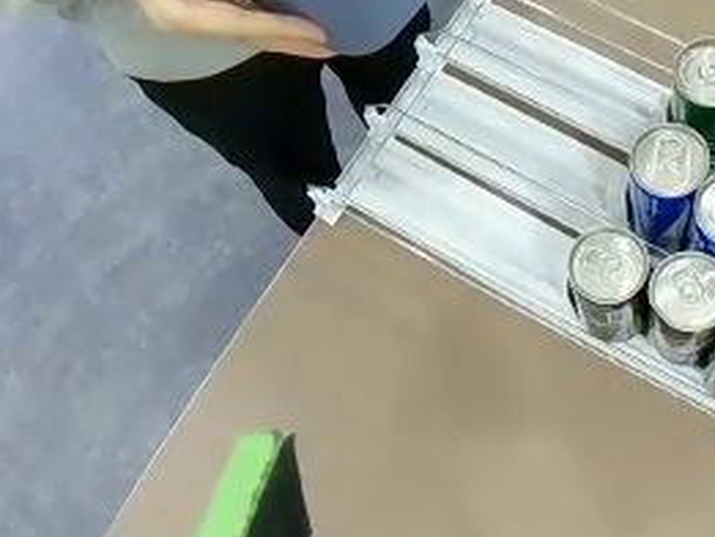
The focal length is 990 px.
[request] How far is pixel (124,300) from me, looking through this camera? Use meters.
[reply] It's roughly 1.842 m from the lens.
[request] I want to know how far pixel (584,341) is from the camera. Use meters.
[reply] The camera is 0.708 m from pixel (584,341).
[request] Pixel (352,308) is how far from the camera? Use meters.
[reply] About 0.768 m from the camera.
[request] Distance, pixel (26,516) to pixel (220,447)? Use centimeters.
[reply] About 117.6 cm, straight-line.
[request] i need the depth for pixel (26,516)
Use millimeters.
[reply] Roughly 1763 mm.
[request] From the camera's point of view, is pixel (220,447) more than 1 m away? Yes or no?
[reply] No
